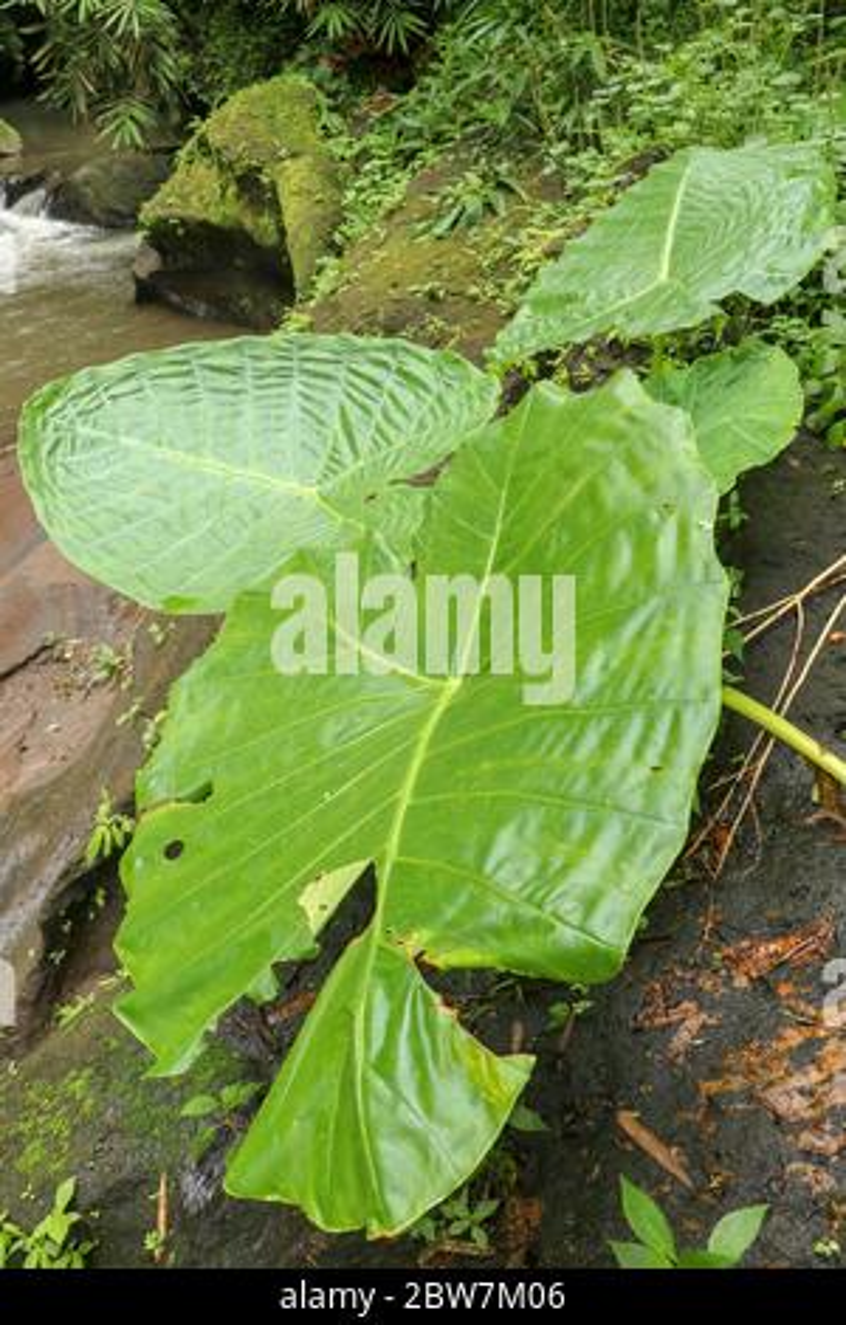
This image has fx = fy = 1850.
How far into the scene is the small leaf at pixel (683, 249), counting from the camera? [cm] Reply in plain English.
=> From the viewpoint of this photo, the small leaf at pixel (683, 249) is 243.7cm away.
